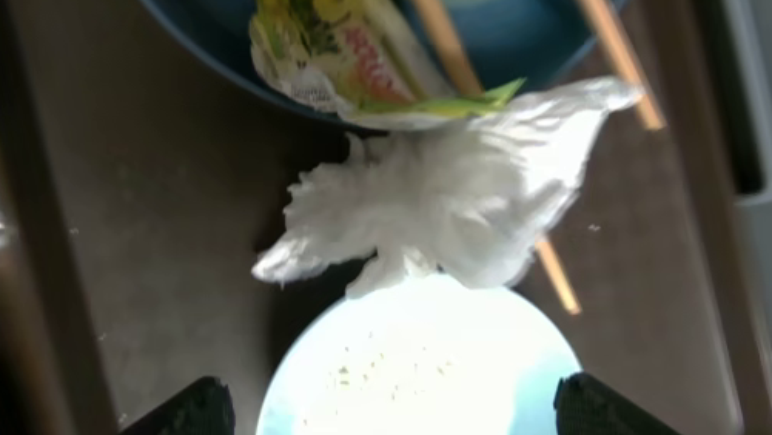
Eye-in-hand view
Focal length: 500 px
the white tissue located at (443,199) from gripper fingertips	7.6 centimetres
